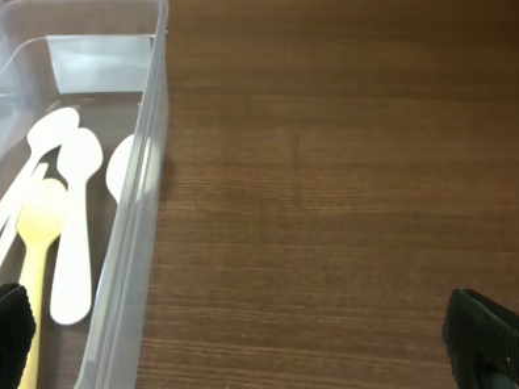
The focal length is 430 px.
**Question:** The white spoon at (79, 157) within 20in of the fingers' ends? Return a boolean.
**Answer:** true

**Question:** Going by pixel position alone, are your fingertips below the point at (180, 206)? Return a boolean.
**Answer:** true

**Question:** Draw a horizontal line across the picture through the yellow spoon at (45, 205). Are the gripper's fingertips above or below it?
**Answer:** below

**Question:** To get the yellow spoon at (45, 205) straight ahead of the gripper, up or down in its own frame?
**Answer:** down

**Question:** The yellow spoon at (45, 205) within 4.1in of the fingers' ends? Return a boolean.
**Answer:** false

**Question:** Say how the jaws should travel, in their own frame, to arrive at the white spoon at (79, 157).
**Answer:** 4.8in to the left, 2.7in down, 8.8in forward

